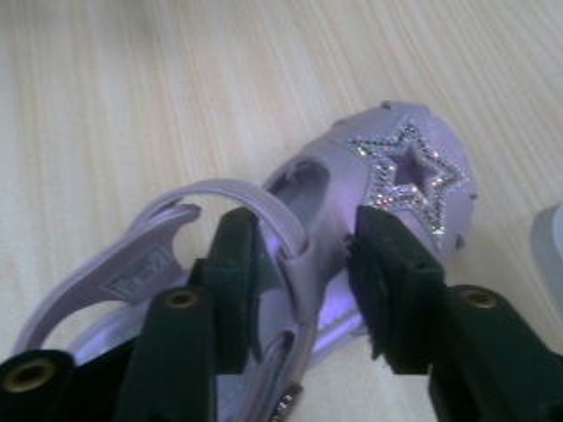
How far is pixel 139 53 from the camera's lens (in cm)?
17.9

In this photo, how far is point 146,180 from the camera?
0.16 meters

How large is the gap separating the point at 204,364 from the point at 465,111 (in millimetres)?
196

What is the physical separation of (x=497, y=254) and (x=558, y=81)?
0.391 ft

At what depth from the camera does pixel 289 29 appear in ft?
0.66

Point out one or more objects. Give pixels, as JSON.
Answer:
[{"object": "lilac star sandal", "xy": [294, 238]}]

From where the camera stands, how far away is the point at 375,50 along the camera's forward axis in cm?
20.5

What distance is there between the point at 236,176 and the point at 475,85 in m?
0.14

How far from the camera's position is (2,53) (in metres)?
0.17

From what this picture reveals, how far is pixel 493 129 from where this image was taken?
7.86 inches

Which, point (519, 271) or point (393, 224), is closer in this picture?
point (393, 224)

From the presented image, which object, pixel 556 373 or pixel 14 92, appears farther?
pixel 14 92

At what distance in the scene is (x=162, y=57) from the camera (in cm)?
18.1

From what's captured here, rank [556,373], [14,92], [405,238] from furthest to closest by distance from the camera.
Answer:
[14,92]
[405,238]
[556,373]

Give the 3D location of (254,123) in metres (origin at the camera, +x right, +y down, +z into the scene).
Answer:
(-0.013, -0.040, 0.176)

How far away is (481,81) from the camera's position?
21.0cm

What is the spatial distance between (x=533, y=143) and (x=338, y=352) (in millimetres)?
151

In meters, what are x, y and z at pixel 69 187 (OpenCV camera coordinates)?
(-0.086, -0.010, 0.151)
